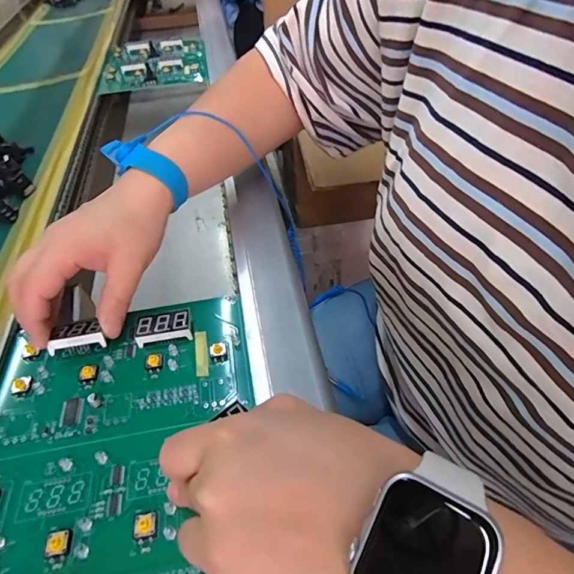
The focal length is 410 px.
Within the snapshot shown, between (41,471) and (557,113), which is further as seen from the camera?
(41,471)

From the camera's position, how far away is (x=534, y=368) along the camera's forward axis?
193 millimetres

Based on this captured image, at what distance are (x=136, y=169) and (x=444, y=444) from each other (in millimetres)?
306

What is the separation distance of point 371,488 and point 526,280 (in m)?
0.117

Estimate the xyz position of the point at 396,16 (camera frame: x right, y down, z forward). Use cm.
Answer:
(6.7, -16.6, 25.3)

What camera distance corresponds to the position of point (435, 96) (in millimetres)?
235

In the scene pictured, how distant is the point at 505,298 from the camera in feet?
0.660

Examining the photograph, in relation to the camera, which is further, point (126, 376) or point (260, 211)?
point (260, 211)

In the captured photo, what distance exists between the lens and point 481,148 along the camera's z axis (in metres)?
0.202

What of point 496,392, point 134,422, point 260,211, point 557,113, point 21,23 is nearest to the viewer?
point 557,113

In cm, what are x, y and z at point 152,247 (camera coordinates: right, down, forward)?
(-9.8, -2.9, 30.0)

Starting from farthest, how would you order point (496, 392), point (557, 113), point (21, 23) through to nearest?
1. point (21, 23)
2. point (496, 392)
3. point (557, 113)

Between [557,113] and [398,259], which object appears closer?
[557,113]

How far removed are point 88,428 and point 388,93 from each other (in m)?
0.300

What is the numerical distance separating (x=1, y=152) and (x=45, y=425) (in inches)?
12.87

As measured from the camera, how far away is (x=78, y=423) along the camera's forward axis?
0.258 meters

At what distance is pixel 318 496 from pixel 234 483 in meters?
0.031

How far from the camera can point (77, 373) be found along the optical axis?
283 millimetres

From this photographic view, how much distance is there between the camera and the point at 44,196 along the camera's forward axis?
1.347 ft

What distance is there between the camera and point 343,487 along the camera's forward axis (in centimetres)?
14.4

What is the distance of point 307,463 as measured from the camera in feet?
0.495

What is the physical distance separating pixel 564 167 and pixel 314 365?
0.172 metres

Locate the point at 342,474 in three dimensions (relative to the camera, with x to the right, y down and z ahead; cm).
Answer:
(2.0, 6.7, 14.7)
